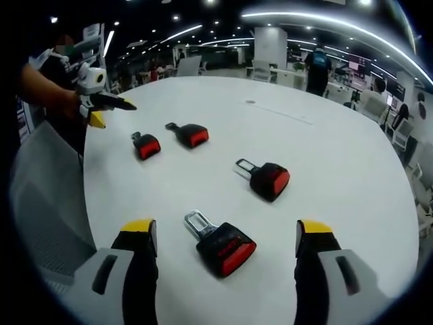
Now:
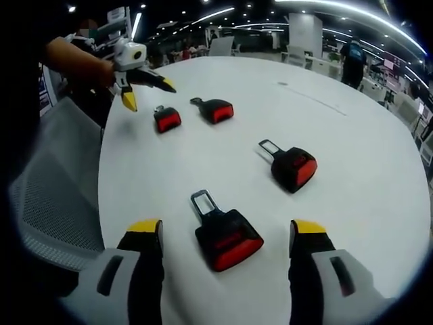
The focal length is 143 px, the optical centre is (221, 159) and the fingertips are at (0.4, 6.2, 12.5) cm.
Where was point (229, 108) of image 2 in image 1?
[205, 132]
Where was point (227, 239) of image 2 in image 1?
[225, 247]
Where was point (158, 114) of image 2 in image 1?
[137, 141]
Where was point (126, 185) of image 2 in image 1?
[118, 214]
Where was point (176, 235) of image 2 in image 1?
[180, 256]
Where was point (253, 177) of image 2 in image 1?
[235, 193]
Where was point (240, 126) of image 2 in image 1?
[216, 148]
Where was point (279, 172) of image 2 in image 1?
[257, 185]
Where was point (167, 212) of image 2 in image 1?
[165, 234]
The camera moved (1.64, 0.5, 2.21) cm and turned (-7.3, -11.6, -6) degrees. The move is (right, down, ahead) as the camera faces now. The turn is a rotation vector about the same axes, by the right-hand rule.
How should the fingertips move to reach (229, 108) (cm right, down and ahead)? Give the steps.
In image 1: (205, 132)
Lens distortion: small
Without the rotation = (205, 132) rotated by (7.3, 11.6, 6) degrees = (238, 112)
Parallax in x = 238 − 229 = 9 px, too small to triangulate
Depth by eye ≈ 26.6 cm
Right of the camera ≈ 1.7 cm
Down from the camera ≈ -9.9 cm
From the fingertips = (right, down, depth) − fingertips = (1.7, -9.9, 26.6) − (0.4, 6.2, 12.5) = (1.3, -16.1, 14.1) cm
Between the fingers? no
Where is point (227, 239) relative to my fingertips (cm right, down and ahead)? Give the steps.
In image 1: (225, 247)
Lens distortion: too large to triangulate
Depth by eye ≈ 10.4 cm
Right of the camera ≈ 0.5 cm
Down from the camera ≈ 6.5 cm
From the fingertips = (right, down, depth) − fingertips = (0.5, 6.5, 10.4) − (0.4, 6.2, 12.5) = (0.1, 0.3, -2.1) cm
Between the fingers? yes
